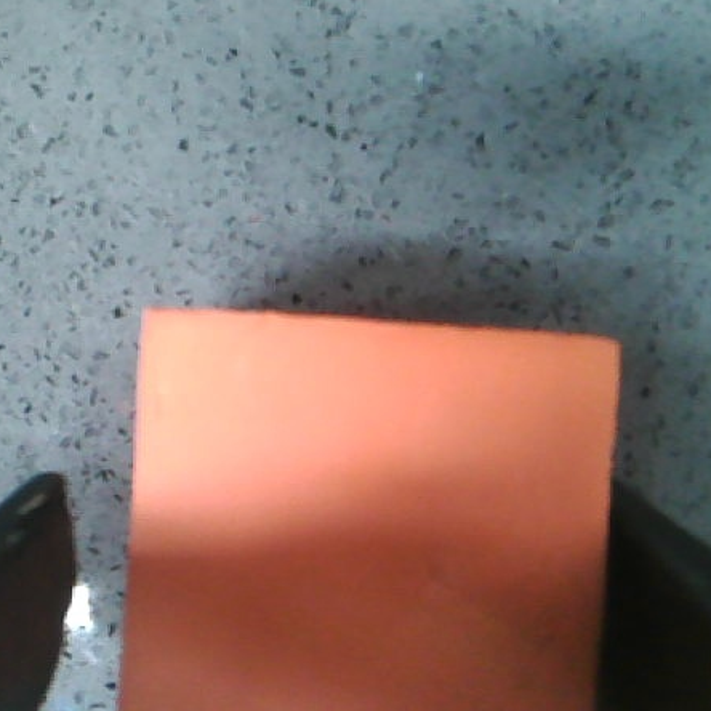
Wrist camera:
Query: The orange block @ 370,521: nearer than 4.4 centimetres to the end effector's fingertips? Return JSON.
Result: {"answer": true}
